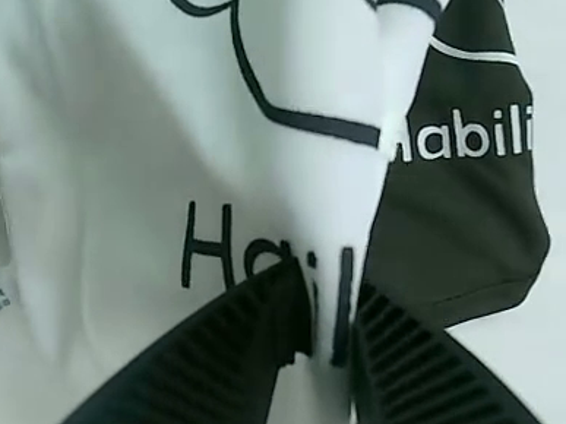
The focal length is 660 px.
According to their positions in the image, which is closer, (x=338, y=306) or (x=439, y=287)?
(x=338, y=306)

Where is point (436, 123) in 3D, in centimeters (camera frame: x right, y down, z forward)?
(5.8, -3.3, 24.4)

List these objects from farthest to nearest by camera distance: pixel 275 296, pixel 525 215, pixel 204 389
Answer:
1. pixel 525 215
2. pixel 275 296
3. pixel 204 389

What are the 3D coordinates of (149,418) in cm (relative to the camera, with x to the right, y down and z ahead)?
(-1.8, 2.8, 9.3)

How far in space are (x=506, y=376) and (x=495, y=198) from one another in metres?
0.09

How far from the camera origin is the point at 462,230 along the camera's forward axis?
0.816 feet

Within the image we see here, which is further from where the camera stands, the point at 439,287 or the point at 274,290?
the point at 439,287

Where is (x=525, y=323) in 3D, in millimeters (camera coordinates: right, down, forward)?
(107, 50, 285)

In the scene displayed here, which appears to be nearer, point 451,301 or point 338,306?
point 338,306

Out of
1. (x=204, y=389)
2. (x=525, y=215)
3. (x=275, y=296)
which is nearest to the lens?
(x=204, y=389)

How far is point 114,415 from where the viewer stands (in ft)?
0.30

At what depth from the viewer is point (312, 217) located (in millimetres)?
127

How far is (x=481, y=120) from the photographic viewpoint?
0.24 meters

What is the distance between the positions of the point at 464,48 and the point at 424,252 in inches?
3.08

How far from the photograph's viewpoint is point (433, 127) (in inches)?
9.64

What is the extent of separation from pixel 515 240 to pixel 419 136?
0.06 metres

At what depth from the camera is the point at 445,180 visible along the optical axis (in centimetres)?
24.7

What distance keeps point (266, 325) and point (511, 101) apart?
15.8 centimetres

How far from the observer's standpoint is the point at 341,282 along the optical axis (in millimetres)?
126

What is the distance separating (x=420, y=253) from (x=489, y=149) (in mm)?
48

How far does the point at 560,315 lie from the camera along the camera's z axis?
0.29 metres

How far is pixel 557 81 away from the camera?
27.6cm

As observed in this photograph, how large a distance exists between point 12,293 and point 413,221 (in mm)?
155
